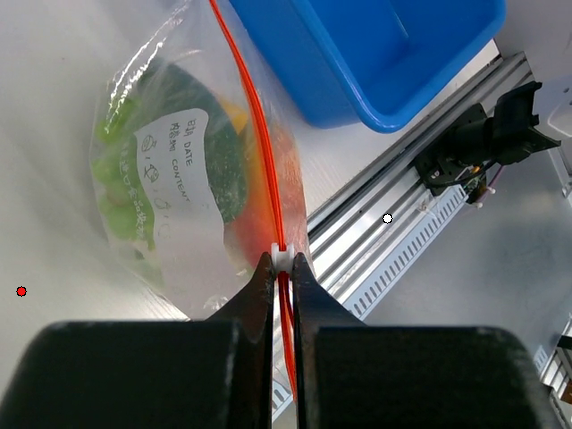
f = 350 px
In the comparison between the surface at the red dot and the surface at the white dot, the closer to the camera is the surface at the red dot.
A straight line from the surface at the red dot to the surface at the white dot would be 41.9 centimeters long.
